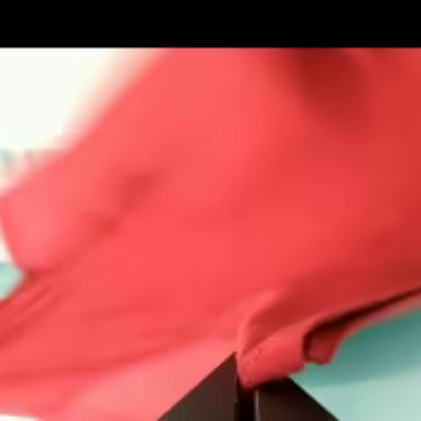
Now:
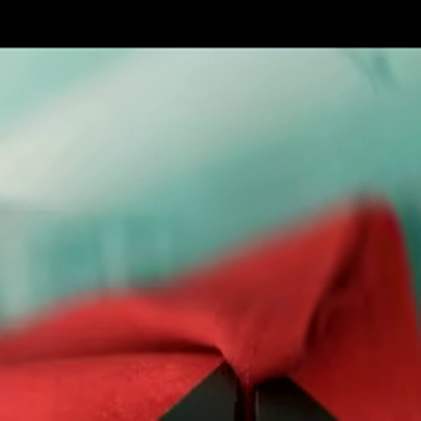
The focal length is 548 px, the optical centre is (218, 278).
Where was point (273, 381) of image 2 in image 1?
on the gripper
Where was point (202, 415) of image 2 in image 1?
on the gripper
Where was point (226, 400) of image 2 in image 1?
on the gripper
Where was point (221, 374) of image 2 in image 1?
on the gripper
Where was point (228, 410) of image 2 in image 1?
on the gripper
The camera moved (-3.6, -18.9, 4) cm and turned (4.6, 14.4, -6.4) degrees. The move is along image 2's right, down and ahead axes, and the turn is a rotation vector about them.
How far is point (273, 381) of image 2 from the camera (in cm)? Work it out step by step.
Match in image 1: it moves with the camera, so can't triangulate
Depth ≈ 16.5 cm
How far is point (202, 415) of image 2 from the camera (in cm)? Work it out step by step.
Match in image 1: it moves with the camera, so can't triangulate
Depth ≈ 14.3 cm
